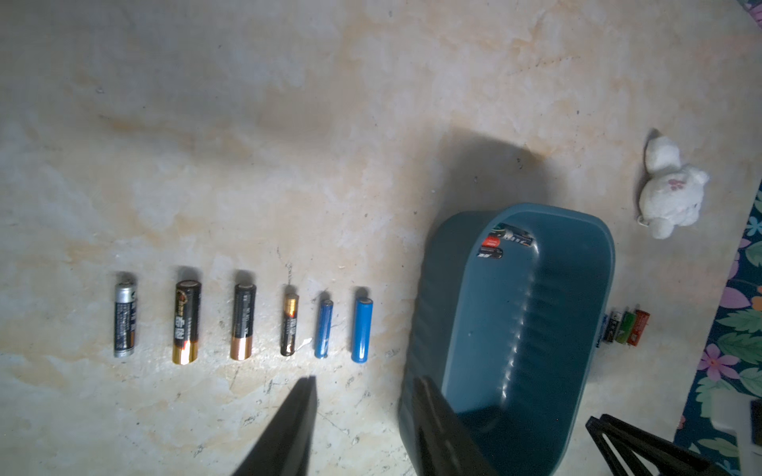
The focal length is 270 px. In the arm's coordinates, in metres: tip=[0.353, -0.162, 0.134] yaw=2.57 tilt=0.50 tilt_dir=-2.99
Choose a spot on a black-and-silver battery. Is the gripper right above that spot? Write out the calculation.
Black-and-silver battery: at (125, 300)
Where the gripper would land: (314, 286)
Error right in the image ~ -0.111 m
Error up in the image ~ 0.008 m (measured parallel to the ground, though from here the point appears below the landing spot)
Image right, in the arm's axes = (cos(yaw), sin(yaw)) = (cos(2.57), sin(2.57)) = (-0.841, 0.541)
Image up, in the arm's axes = (-sin(yaw), cos(yaw)) = (-0.541, -0.841)
Move = error right * image right + error up * image up = -0.111 * (-0.841, 0.541) + 0.008 * (-0.541, -0.841) = (0.089, -0.067) m
Target = tip + move = (0.353, -0.162) + (0.089, -0.067) = (0.442, -0.229) m
Length of the move = sqrt(0.089**2 + (-0.067)**2) = 0.111 m
Lined up (within 0.02 m)? 0.111 >= 0.02, so no
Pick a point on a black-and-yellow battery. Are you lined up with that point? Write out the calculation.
Black-and-yellow battery: at (292, 300)
Where the gripper would land: (314, 286)
Error right in the image ~ -0.017 m
Error up in the image ~ -0.005 m
Image right, in the arm's axes = (cos(yaw), sin(yaw)) = (cos(2.57), sin(2.57)) = (-0.841, 0.541)
Image up, in the arm's axes = (-sin(yaw), cos(yaw)) = (-0.541, -0.841)
Move = error right * image right + error up * image up = -0.017 * (-0.841, 0.541) + (-0.005) * (-0.541, -0.841) = (0.017, -0.005) m
Target = tip + move = (0.353, -0.162) + (0.017, -0.005) = (0.370, -0.167) m
Length of the move = sqrt(0.017**2 + (-0.005)**2) = 0.018 m
Lined up (within 0.02 m)? 0.018 < 0.02, so yes
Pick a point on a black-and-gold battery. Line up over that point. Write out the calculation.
Black-and-gold battery: at (189, 288)
Where the gripper would land: (314, 286)
Error right in the image ~ -0.078 m
Error up in the image ~ 0.012 m
Image right, in the arm's axes = (cos(yaw), sin(yaw)) = (cos(2.57), sin(2.57)) = (-0.841, 0.541)
Image up, in the arm's axes = (-sin(yaw), cos(yaw)) = (-0.541, -0.841)
Move = error right * image right + error up * image up = -0.078 * (-0.841, 0.541) + 0.012 * (-0.541, -0.841) = (0.059, -0.052) m
Target = tip + move = (0.353, -0.162) + (0.059, -0.052) = (0.412, -0.214) m
Length of the move = sqrt(0.059**2 + (-0.052)**2) = 0.079 m
Lined up before the move (within 0.02 m)? 0.079 >= 0.02, so no
